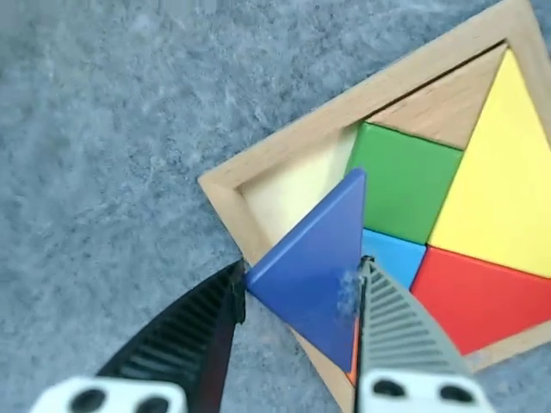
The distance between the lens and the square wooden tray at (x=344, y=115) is 131 mm.
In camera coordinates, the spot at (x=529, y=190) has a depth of 133 mm.
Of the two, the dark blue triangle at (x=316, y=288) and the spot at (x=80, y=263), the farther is the spot at (x=80, y=263).
